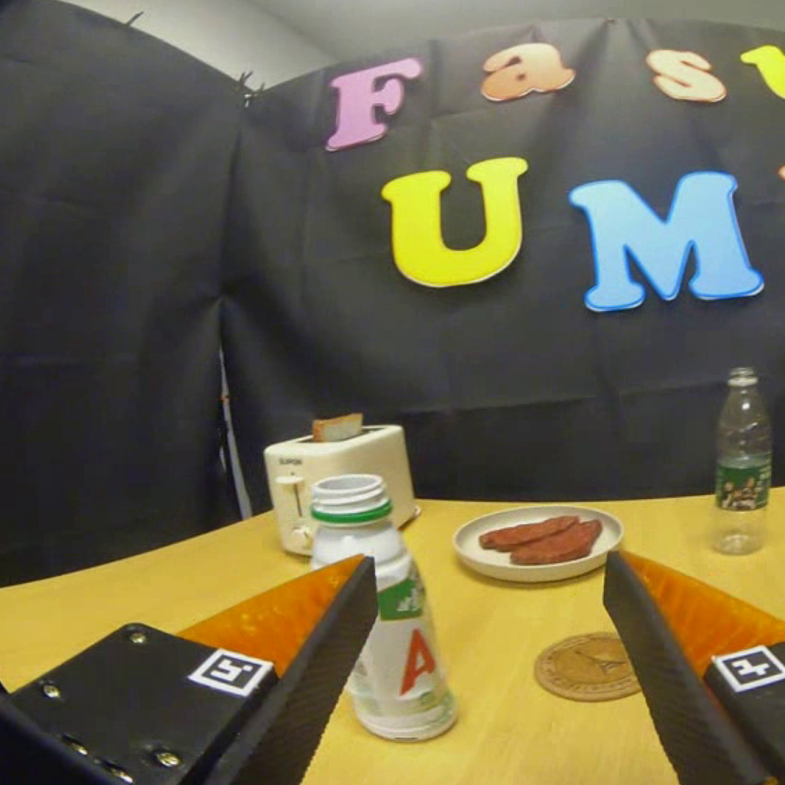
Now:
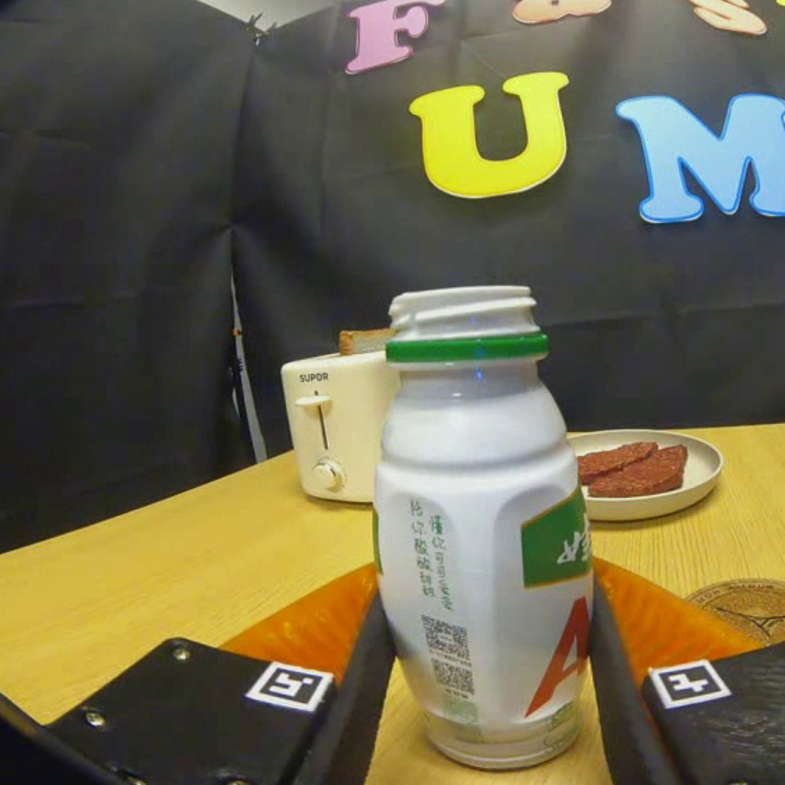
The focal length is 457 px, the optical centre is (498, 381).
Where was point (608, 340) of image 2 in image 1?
[553, 418]
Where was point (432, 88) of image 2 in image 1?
[404, 171]
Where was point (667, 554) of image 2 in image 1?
[559, 609]
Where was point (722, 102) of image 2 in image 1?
[671, 182]
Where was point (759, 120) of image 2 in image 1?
[705, 200]
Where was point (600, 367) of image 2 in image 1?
[545, 444]
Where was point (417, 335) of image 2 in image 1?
[340, 501]
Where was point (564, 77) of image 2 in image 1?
[523, 162]
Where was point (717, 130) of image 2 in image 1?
[663, 213]
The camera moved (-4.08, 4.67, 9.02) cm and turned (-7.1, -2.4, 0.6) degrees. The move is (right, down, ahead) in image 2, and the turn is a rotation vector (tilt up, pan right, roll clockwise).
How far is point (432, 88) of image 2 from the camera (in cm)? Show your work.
Same point in image 1: (404, 171)
Lens distortion: too large to triangulate
Estimated depth: about 69.6 cm
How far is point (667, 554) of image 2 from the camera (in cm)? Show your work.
Same point in image 1: (559, 609)
Lens distortion: too large to triangulate
Estimated depth: about 22.3 cm
